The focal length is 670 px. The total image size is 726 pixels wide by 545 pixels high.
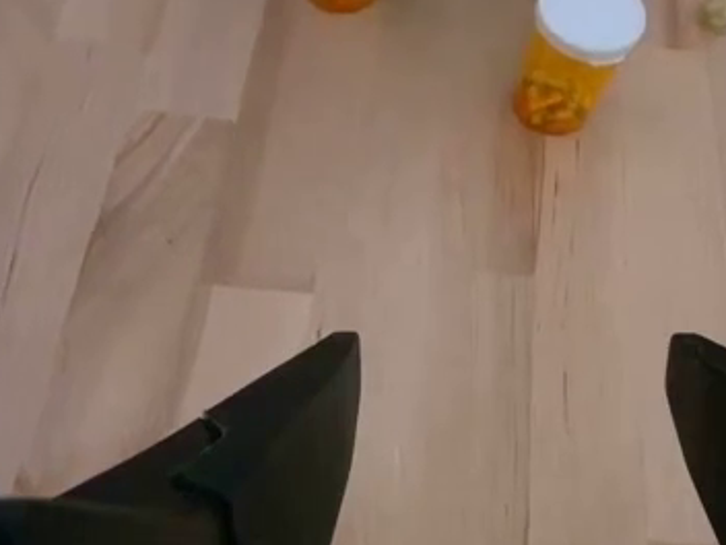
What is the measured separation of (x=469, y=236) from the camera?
0.292 metres

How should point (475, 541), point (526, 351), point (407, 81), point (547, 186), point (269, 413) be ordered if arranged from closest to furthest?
point (269, 413) < point (475, 541) < point (526, 351) < point (547, 186) < point (407, 81)

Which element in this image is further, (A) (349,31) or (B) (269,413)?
(A) (349,31)

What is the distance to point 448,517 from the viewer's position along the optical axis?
0.817 feet

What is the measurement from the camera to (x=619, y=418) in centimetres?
26.2

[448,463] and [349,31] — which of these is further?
[349,31]

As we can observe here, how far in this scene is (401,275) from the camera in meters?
0.285

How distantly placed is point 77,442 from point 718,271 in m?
0.273

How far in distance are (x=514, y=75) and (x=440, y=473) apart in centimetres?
19.4

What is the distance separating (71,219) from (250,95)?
94mm

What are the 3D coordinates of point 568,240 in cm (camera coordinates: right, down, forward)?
(9.3, -1.4, 29.1)

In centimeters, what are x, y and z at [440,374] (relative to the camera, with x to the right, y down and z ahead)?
(3.2, 4.1, 26.9)

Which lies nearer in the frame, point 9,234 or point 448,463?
point 448,463

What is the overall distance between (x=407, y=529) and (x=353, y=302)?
0.090 metres

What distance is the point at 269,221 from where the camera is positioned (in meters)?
0.294

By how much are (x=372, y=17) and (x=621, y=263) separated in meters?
0.175

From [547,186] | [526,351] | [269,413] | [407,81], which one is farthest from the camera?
[407,81]

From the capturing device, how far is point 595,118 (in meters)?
0.316

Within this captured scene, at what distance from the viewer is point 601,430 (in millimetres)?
260

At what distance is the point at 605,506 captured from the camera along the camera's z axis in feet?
0.818

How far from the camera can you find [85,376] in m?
0.270

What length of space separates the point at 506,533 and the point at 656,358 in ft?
0.316

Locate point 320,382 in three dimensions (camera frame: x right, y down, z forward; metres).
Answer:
(-0.005, 0.014, 0.086)
